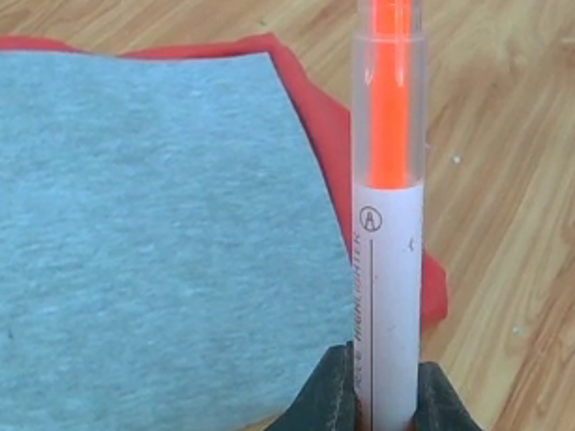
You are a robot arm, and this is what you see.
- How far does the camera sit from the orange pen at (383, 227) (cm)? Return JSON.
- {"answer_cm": 9.8}
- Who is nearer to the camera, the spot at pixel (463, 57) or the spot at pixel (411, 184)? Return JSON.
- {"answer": "spot at pixel (411, 184)"}
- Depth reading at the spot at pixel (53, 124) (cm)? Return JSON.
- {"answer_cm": 31.3}
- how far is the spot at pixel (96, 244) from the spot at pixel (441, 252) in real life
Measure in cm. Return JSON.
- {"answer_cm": 15.5}
